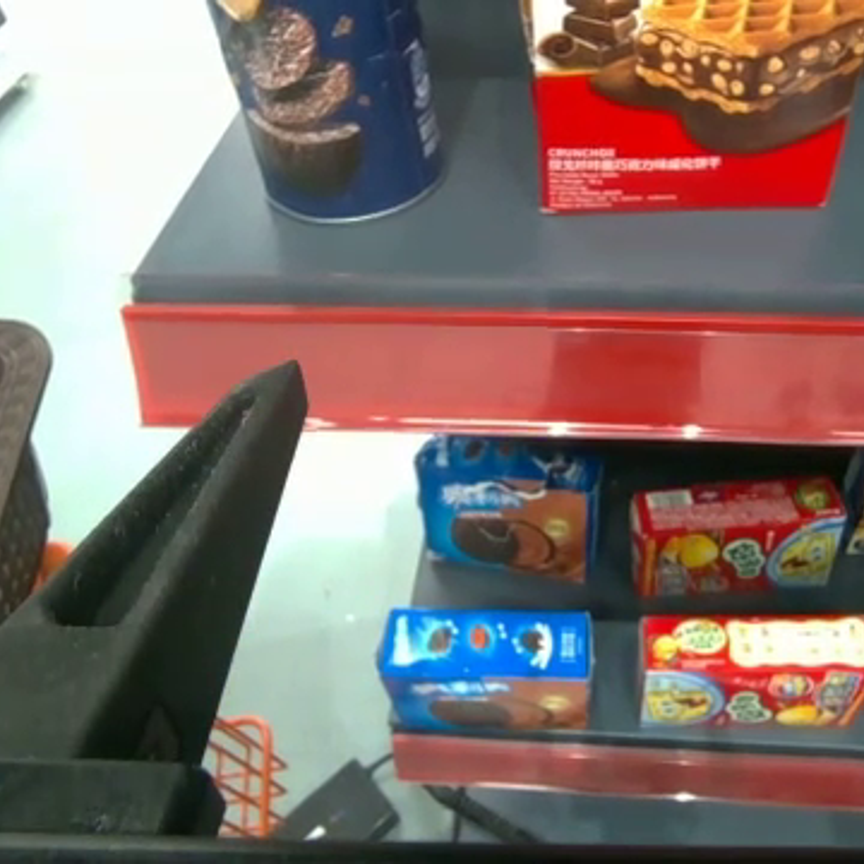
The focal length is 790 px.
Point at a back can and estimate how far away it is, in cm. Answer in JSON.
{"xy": [325, 56], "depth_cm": 21.4}
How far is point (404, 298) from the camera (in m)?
0.233
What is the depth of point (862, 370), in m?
0.226
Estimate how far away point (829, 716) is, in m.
0.485
